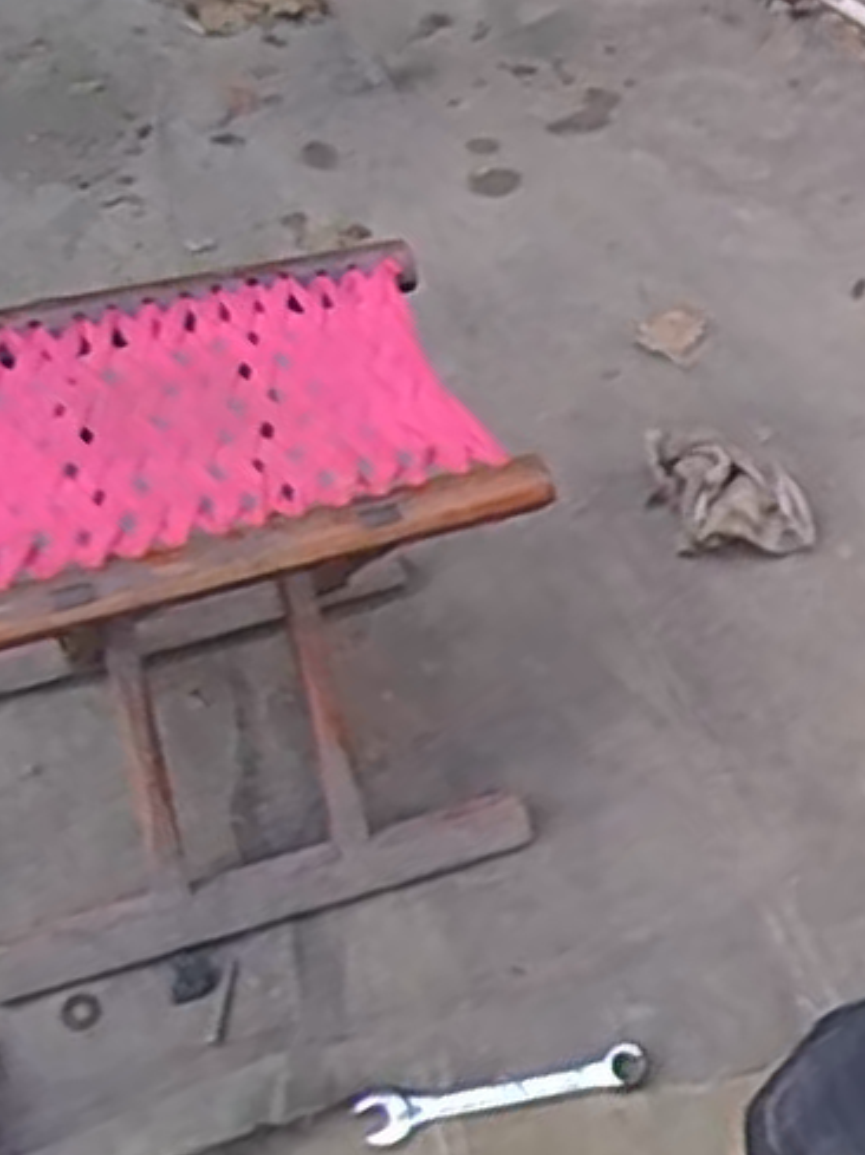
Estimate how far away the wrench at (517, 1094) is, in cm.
77.9
